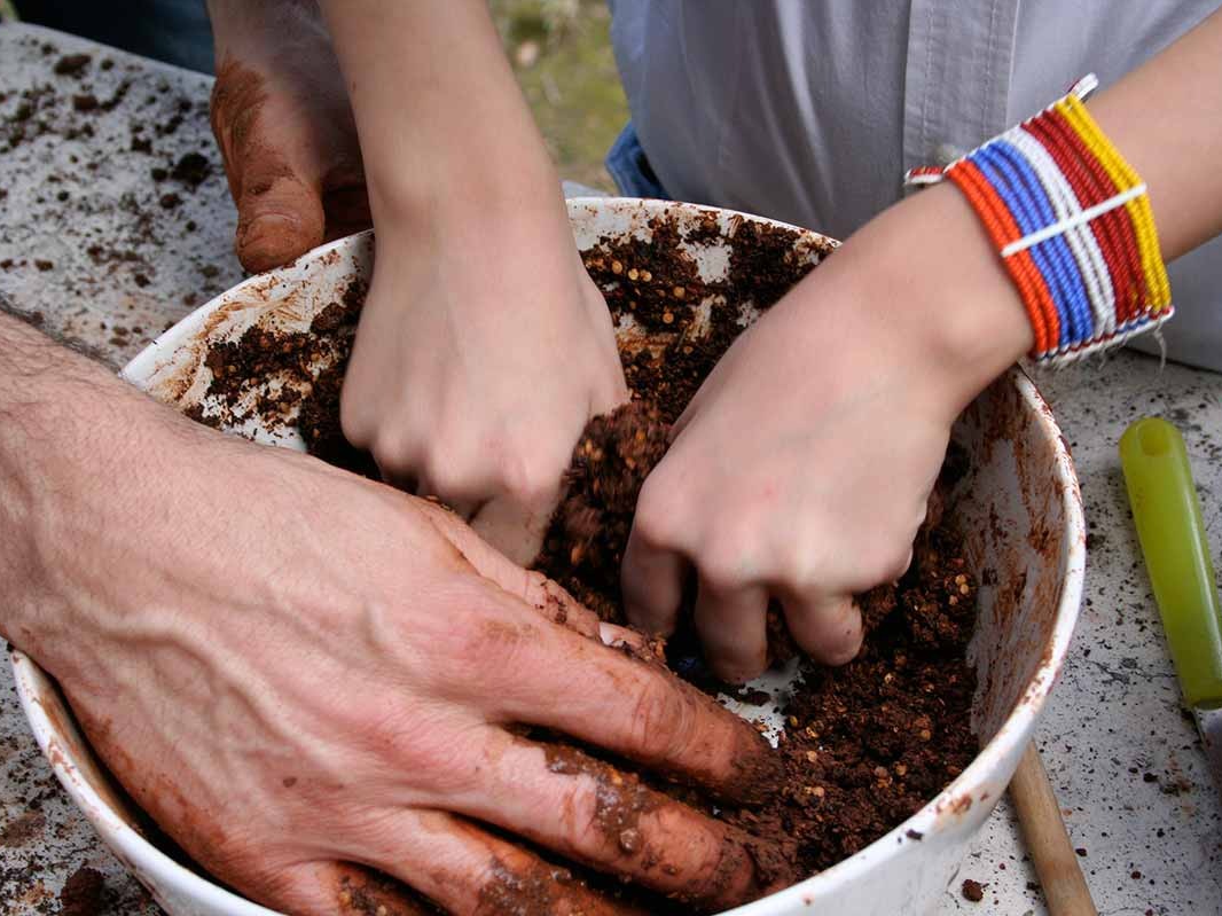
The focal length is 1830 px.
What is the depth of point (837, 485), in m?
0.443
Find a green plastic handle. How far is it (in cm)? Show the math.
Pixel: (1177, 558)
Edge pixels: (1145, 421), (1211, 704)
Apparent size = sqrt((1211 - 1145)^2 + (704 - 421)^2) = 291 px
Real size ≈ 8.7 cm
Depth = focal length * real size / apparent size = 1830 * 8.7 / 291 = 54.7 cm
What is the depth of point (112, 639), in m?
0.427
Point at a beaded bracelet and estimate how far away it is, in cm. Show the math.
Pixel: (1067, 227)
Edge pixels: (1018, 125), (1122, 341)
Apparent size = sqrt((1122 - 1018)^2 + (341 - 125)^2) = 240 px
Real size ≈ 5.8 cm
Depth = focal length * real size / apparent size = 1830 * 5.8 / 240 = 44.2 cm
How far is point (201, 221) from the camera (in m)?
0.692
